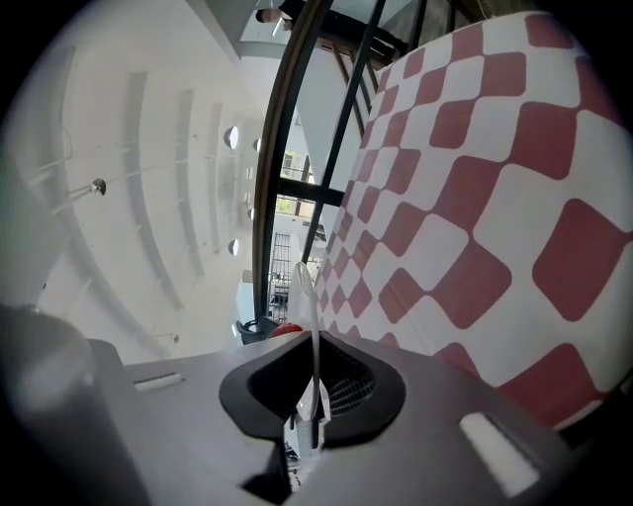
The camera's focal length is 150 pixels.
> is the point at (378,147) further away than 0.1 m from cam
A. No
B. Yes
B. Yes
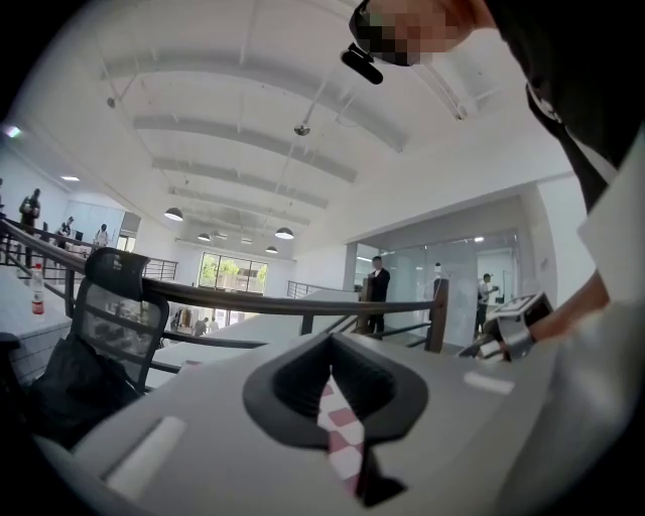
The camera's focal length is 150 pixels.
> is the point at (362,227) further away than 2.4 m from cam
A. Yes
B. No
A. Yes
